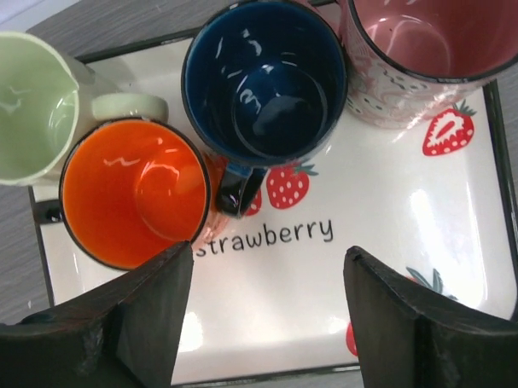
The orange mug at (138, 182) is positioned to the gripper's left.
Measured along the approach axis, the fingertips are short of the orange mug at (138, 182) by 4.6 inches.
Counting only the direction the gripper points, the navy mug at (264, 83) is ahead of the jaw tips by 6.1 inches.
